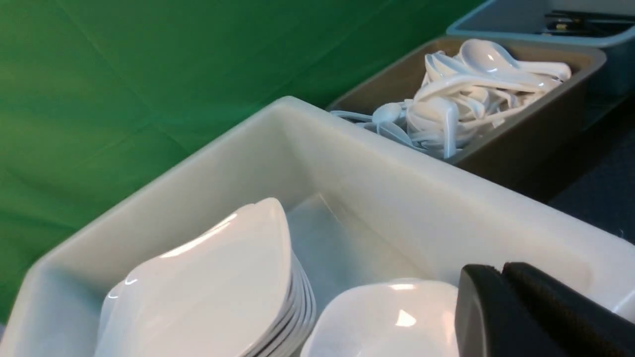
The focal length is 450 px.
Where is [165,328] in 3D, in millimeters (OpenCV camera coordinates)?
(-164, 155, 479)

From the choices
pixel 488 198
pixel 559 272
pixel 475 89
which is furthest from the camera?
pixel 475 89

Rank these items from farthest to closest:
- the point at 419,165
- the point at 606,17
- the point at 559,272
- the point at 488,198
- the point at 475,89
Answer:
the point at 606,17 → the point at 475,89 → the point at 419,165 → the point at 488,198 → the point at 559,272

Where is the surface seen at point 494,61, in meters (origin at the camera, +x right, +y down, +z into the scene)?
(0.208, -0.146, 0.535)

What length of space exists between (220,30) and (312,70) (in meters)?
0.143

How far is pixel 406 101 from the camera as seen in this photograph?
0.634 metres

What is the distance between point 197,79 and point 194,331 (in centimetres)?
31.8

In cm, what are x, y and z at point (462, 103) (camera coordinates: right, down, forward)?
(16.6, -9.4, 52.4)

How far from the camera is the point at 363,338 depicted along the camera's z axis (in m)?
0.344

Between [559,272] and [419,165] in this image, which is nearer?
[559,272]

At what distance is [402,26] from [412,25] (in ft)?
0.066

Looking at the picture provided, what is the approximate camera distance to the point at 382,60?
0.692 metres

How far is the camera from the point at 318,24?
2.071ft

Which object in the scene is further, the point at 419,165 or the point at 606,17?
the point at 606,17

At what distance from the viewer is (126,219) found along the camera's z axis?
1.902 ft

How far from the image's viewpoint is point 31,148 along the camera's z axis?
0.539 m

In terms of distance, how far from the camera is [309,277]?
0.522 meters

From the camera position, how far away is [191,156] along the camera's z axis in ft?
1.989

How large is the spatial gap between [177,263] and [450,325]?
37.0 centimetres

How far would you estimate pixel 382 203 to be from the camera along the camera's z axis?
447 mm

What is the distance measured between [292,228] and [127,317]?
23.0 centimetres

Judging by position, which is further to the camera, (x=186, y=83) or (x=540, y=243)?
(x=186, y=83)

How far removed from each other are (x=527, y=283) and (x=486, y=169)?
36.7 cm
